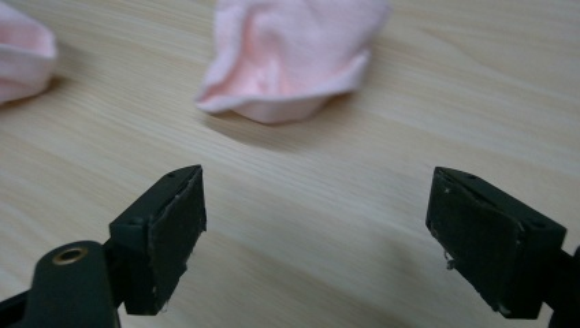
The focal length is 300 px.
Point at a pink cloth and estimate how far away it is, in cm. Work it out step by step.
Location: (293, 51)
Edges: (215, 61), (368, 61)
Size in the image = 368 − 215 = 153 px
Physical size ≈ 7.3 cm
Distance from the camera = focal length × physical size / size in the image = 300 × 7.3 / 153 = 14.3 cm
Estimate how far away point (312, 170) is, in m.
0.13
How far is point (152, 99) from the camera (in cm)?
16.1
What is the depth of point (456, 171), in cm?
8.4
